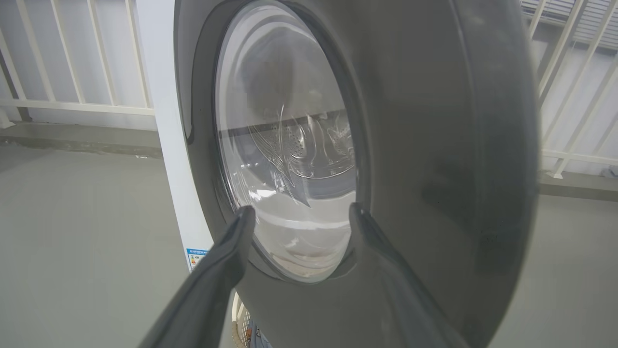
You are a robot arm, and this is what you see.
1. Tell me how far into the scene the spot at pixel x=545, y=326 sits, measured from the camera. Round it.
58 cm
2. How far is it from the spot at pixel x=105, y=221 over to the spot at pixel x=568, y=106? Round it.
206 cm
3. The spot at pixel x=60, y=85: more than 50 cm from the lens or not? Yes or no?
yes
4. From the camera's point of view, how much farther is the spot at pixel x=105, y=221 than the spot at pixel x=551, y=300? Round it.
17 cm
